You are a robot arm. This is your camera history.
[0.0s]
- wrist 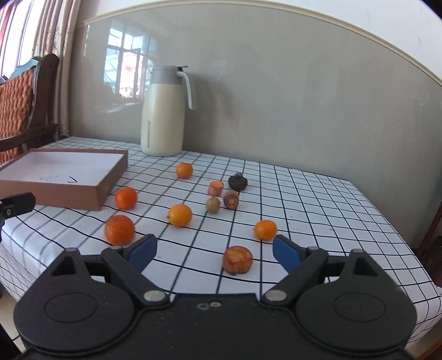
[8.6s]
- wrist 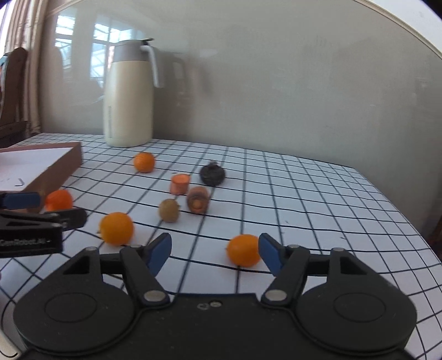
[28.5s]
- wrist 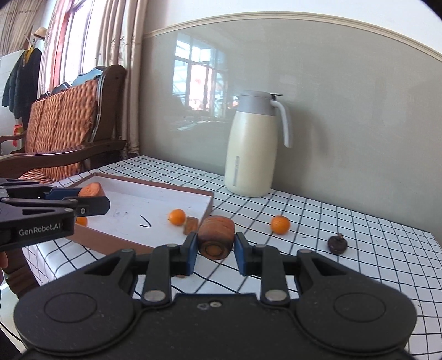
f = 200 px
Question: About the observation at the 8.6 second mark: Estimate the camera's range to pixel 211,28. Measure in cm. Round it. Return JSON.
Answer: {"estimate_cm": 44}

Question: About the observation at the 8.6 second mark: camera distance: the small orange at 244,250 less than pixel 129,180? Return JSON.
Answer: {"estimate": true}

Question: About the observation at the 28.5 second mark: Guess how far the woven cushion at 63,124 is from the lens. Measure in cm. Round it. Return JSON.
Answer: {"estimate_cm": 84}

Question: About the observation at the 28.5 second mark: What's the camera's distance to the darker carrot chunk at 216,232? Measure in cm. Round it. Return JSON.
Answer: {"estimate_cm": 13}

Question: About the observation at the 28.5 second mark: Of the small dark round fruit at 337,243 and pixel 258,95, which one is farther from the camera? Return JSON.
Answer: {"estimate": "pixel 258,95"}

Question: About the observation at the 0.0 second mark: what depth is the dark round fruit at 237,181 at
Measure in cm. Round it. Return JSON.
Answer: {"estimate_cm": 44}

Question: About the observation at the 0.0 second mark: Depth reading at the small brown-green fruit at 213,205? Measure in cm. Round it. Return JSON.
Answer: {"estimate_cm": 34}

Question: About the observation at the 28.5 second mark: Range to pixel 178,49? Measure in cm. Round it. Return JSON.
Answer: {"estimate_cm": 66}

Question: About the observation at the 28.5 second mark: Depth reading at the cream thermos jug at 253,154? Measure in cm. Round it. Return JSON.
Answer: {"estimate_cm": 50}

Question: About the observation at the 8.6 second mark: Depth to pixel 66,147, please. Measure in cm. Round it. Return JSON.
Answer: {"estimate_cm": 34}

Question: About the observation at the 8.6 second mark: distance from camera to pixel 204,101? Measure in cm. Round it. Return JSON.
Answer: {"estimate_cm": 53}

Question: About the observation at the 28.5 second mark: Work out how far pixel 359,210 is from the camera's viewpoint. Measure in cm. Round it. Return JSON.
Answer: {"estimate_cm": 52}

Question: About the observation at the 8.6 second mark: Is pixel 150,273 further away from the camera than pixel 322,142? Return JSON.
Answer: {"estimate": false}

